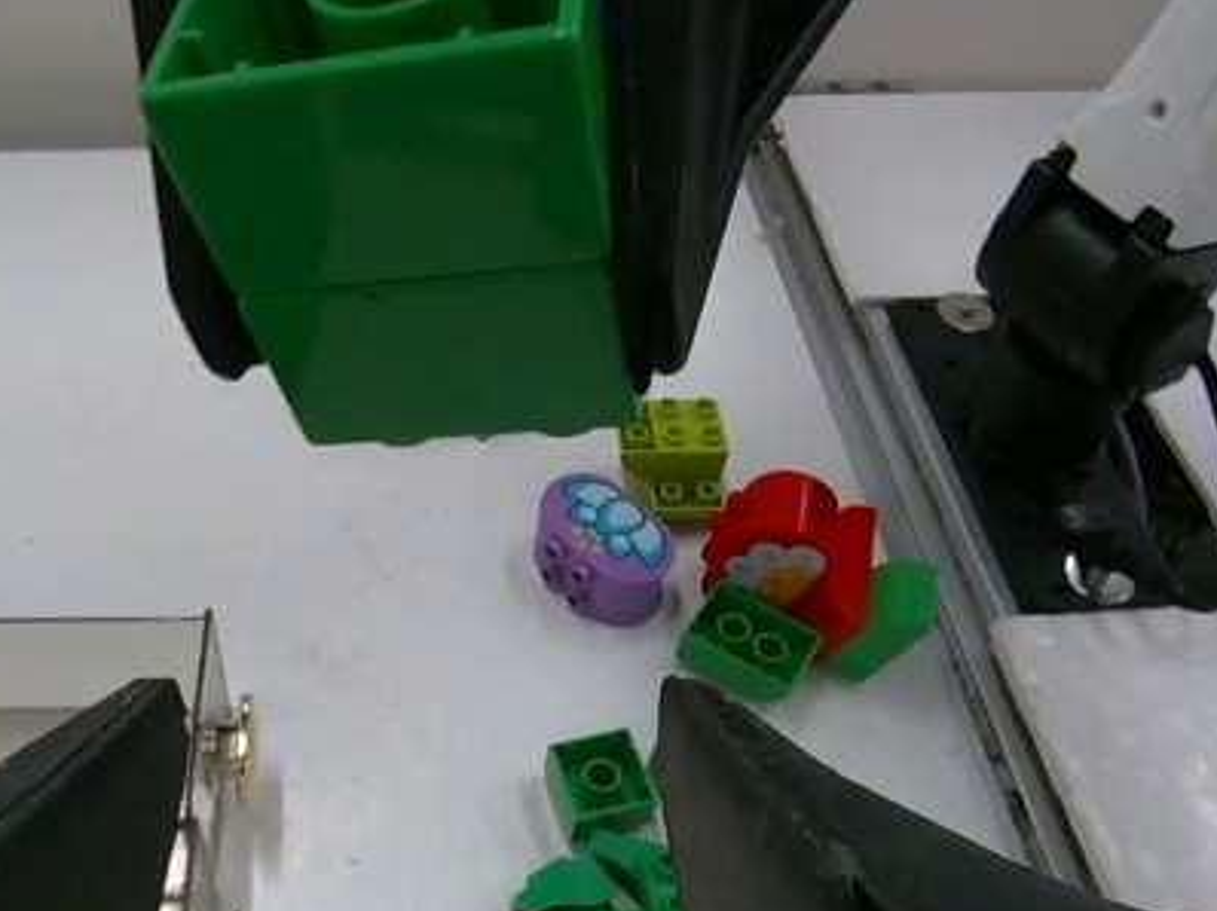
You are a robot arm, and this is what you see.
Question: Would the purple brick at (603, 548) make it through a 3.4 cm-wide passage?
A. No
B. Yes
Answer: A.

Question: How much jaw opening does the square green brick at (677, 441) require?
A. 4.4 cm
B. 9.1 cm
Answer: A.

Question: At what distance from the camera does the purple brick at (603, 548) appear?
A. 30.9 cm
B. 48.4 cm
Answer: B.

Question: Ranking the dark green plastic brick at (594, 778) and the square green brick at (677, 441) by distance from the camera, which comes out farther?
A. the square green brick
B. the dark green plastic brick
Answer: A.

